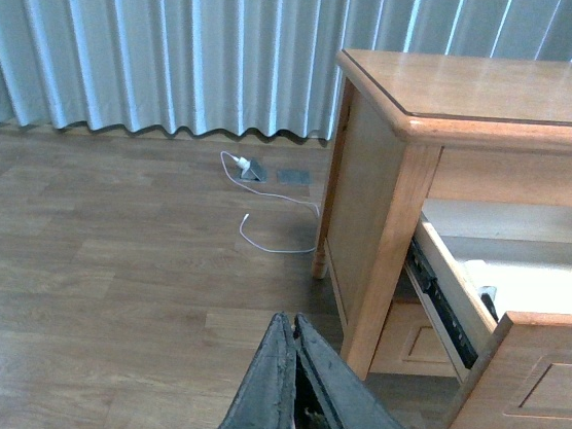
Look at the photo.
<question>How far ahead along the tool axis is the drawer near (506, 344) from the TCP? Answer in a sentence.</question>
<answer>The approach depth from the fingertips to the drawer near (506, 344) is about 6.1 inches.</answer>
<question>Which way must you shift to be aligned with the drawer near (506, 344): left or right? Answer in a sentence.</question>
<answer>Measured against the claw, the drawer near (506, 344) lies right.</answer>
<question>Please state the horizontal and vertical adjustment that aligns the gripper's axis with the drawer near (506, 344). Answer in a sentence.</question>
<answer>The in-plane displacement from the gripper axis to the drawer near (506, 344) amounts to 7.6 inches to the right and 5.8 inches down.</answer>
